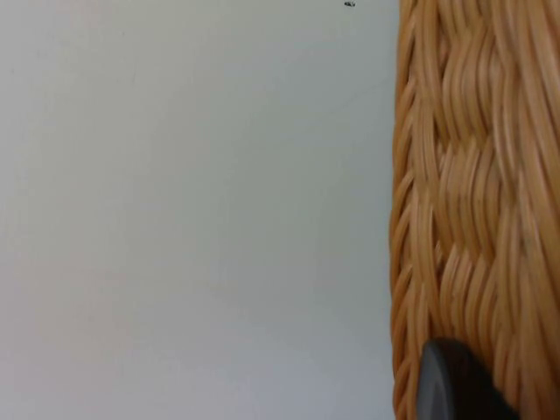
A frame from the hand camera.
| pixel [82, 366] range from camera | 237 mm |
| pixel [33, 335] distance from lens | 228 mm |
| pixel [79, 133] observed depth | 237 mm |
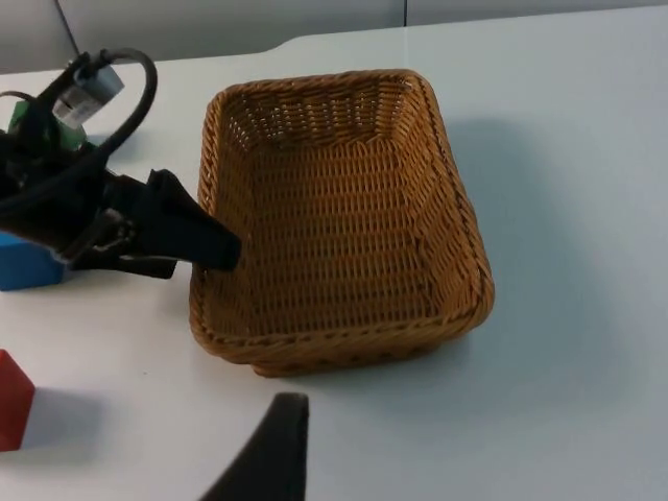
| pixel [252, 90] range from camera | 564 mm |
| pixel [267, 181] distance from lens | 582 mm |
| pixel [535, 64] observed depth | 681 mm |
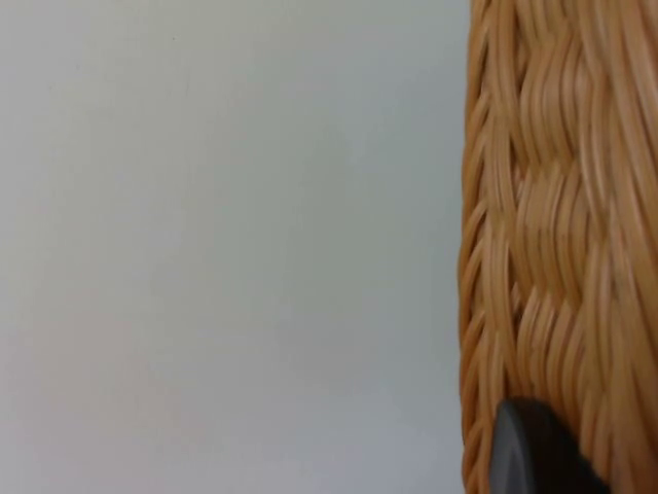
| pixel [487, 215] range from camera | 113 mm |
| pixel [521, 84] distance from lens | 104 mm |
| pixel [387, 246] observed depth | 285 mm |
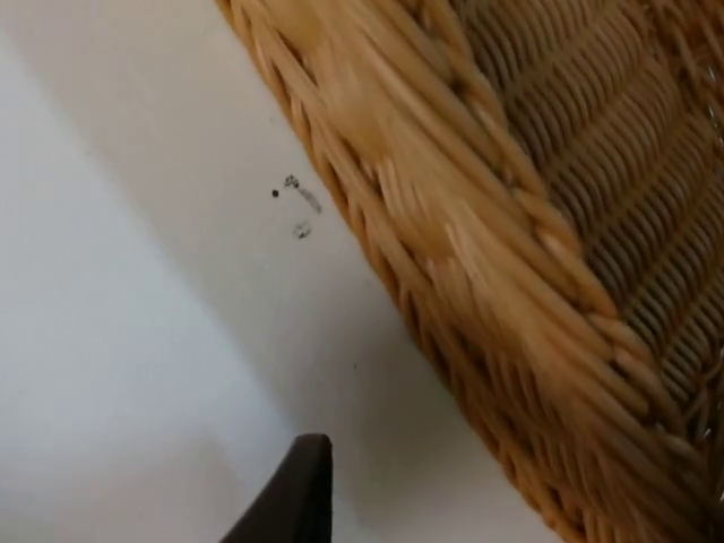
| pixel [549, 180] range from camera | 206 mm |
| pixel [217, 287] distance from lens | 152 mm |
| pixel [312, 253] observed depth | 167 mm |
